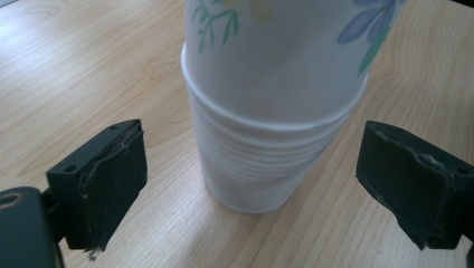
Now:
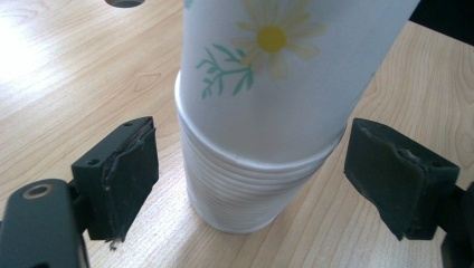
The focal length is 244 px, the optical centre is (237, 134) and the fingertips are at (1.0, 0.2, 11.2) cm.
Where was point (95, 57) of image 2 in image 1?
[113, 48]
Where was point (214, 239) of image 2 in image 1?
[228, 219]
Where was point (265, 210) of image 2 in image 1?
[276, 191]
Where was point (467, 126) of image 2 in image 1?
out of view
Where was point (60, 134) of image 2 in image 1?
[85, 122]
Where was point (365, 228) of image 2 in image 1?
[378, 209]
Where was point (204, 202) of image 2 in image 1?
[217, 184]
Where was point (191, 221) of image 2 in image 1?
[206, 202]
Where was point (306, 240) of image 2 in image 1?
[319, 219]
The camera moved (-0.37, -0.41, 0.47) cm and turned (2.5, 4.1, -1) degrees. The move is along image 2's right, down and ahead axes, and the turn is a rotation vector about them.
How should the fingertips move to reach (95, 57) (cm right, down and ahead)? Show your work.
Same point in image 1: (113, 48)
Lens distortion: small
Without the rotation = (113, 48) rotated by (-2.5, -4.1, 1) degrees = (94, 54)
Disparity in y = 54 - 57 = -3 px, too small to triangulate
Depth ≈ 23.9 cm
Right of the camera = (x - centre x) · depth / focal length = (95 - 237) · 23.9 / 244 = -13.9 cm
Down from the camera = (y - centre y) · depth / focal length = (57 - 134) · 23.9 / 244 = -7.5 cm
From the fingertips = (right, down, depth) - fingertips = (-13.9, -7.5, 23.9) - (1.0, 0.2, 11.2) = (-14.9, -7.7, 12.7) cm
Between the fingers? no
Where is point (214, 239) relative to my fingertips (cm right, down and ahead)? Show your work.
Same point in image 1: (228, 219)
Lens distortion: small
Without the rotation = (228, 219) rotated by (-2.5, -4.1, 1) degrees = (209, 231)
Disparity in y = 231 - 239 = -8 px, too small to triangulate
Depth ≈ 15.8 cm
Right of the camera = (x - centre x) · depth / focal length = (214 - 237) · 15.8 / 244 = -1.5 cm
Down from the camera = (y - centre y) · depth / focal length = (239 - 134) · 15.8 / 244 = 6.8 cm
From the fingertips = (right, down, depth) - fingertips = (-1.5, 6.8, 15.8) - (1.0, 0.2, 11.2) = (-2.5, 6.6, 4.6) cm
Between the fingers? no
